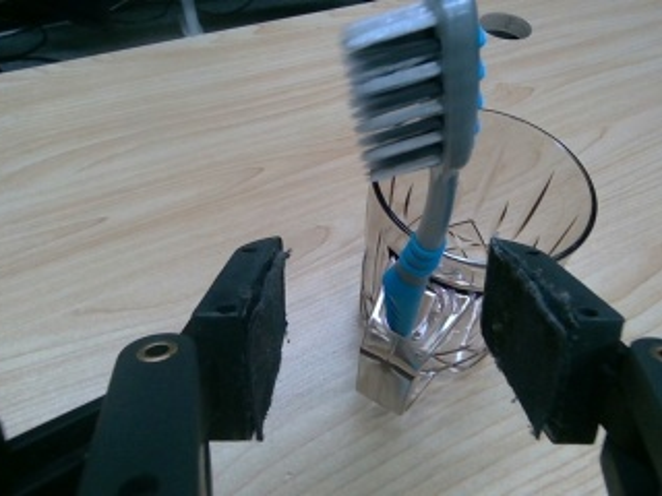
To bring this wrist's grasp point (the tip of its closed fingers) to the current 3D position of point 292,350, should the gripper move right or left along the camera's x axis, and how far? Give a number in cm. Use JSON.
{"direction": "left", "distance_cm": 3.1}

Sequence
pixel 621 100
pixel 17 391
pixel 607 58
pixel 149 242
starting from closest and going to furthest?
pixel 17 391
pixel 149 242
pixel 621 100
pixel 607 58

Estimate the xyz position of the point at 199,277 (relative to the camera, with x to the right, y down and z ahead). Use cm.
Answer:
(-7.1, 1.6, 24.5)

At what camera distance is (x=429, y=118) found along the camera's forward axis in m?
0.09

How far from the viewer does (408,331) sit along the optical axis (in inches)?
5.16

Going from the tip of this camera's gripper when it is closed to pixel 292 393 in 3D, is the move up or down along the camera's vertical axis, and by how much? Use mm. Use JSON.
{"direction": "down", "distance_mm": 60}

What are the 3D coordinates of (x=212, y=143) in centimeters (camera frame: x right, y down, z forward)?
(-8.1, -7.1, 30.8)

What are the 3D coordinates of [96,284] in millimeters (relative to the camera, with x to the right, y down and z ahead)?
(-124, 19, 240)

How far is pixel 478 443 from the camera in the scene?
19.8cm

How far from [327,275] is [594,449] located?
0.494ft

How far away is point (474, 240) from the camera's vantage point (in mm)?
229

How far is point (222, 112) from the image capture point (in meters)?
0.33

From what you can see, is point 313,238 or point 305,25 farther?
point 305,25

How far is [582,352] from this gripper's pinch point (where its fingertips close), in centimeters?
5.2

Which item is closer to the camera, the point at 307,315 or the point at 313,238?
the point at 307,315

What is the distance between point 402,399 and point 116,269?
0.17 m

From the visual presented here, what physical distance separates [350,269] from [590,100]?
26.0cm

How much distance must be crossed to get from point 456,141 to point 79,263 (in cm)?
23.0

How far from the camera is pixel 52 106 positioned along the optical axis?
0.33m

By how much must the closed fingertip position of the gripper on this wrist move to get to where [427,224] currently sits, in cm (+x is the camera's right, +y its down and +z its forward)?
(0.9, -1.3, -1.4)

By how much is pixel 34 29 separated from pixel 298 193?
183.5 cm

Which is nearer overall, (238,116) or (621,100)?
(238,116)

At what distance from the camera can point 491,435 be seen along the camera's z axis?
200 mm

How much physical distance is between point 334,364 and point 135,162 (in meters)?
0.19

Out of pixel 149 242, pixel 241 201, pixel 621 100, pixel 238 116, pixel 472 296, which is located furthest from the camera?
pixel 621 100

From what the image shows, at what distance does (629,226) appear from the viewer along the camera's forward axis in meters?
0.28

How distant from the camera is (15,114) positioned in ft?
1.04
